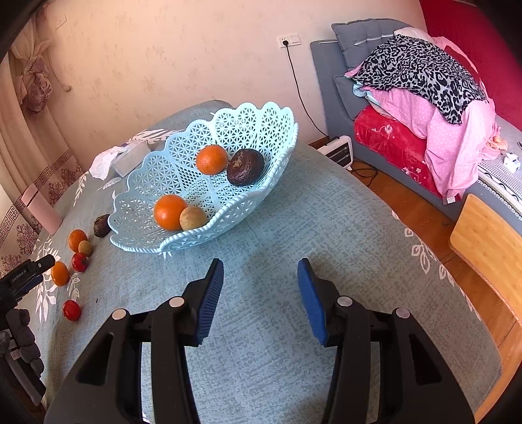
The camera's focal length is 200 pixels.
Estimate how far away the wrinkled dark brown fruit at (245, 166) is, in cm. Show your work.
Real span: about 3.7 cm
Edge pixels: (245, 148), (245, 185)
Apparent span = 185 - 148 = 37 px
Depth = focal length * real span / apparent span = 200 * 3.7 / 37 = 20.0 cm
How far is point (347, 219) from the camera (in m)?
0.140
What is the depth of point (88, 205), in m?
0.342
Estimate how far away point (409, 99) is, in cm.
68.7
